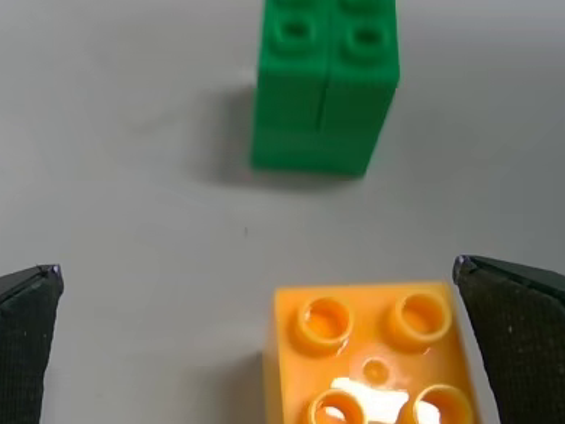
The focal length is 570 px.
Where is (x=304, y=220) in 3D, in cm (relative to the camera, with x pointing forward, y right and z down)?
(14.8, 0.5, 0.2)

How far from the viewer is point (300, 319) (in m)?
0.10

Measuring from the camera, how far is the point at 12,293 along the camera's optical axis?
77 mm

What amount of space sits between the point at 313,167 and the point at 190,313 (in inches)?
2.01

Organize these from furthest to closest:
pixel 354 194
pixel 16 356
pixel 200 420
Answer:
pixel 354 194 → pixel 200 420 → pixel 16 356

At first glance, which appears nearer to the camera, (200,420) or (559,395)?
(559,395)

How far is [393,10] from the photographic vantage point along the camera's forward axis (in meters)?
0.14

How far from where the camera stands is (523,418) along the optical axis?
0.09 m

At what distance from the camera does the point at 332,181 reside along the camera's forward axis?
0.509ft

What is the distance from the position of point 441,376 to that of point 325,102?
0.221 ft

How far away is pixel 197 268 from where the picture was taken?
5.42 inches

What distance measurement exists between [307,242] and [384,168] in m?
0.03

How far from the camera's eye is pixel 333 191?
6.06 inches

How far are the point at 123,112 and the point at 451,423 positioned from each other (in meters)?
0.12

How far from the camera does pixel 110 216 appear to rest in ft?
0.47

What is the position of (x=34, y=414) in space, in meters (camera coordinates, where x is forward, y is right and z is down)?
(0.080, -0.037, 0.031)

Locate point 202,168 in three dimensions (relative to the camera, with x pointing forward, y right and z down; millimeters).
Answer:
(153, -22, -12)

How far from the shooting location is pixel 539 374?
81 millimetres

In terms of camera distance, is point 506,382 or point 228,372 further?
point 228,372

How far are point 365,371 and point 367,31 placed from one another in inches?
3.02

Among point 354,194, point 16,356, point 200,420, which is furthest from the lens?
point 354,194

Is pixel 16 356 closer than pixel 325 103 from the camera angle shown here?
Yes

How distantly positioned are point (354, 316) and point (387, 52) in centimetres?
6.4
